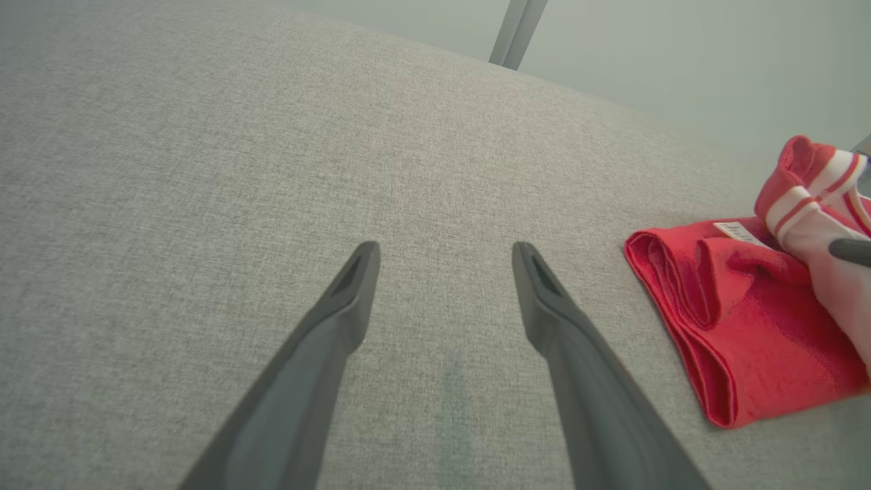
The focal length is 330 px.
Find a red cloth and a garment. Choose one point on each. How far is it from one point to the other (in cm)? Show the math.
Red cloth: at (772, 363), depth ≈ 17.2 cm
Garment: at (808, 223), depth ≈ 17.1 cm
Gap in the image plane ≈ 8.0 cm
Depth gap = 17.2 − 17.1 = 0.1 cm
Straight-line distance = √(gap in the image plane² + depth gap²) = √(8.0² + 0.1²) = 8.0 cm
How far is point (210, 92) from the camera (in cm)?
20.4
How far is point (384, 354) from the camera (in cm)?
13.4
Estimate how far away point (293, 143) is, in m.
0.191
